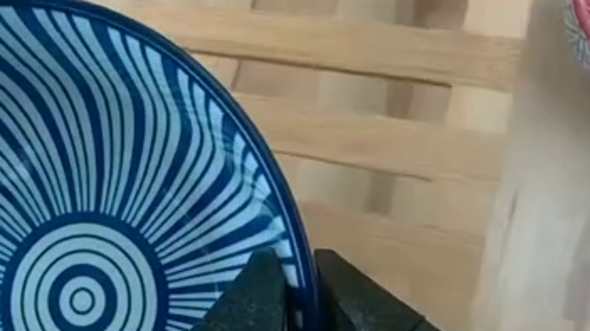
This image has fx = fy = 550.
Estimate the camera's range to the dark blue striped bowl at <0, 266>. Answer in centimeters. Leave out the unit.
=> 13.2
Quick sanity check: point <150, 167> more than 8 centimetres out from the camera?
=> yes
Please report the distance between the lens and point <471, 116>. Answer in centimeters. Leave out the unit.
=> 15.3
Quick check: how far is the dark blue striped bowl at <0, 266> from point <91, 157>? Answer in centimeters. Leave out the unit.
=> 3.8
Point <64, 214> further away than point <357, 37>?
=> no
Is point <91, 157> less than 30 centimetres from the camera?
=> yes
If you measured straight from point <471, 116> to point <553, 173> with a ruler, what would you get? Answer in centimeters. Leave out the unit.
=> 18.1
